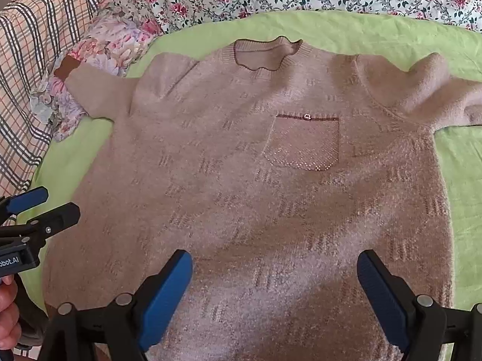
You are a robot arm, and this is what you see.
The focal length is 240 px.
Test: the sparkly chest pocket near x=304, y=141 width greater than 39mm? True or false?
true
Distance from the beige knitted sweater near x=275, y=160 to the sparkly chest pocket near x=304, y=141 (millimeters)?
about 39mm
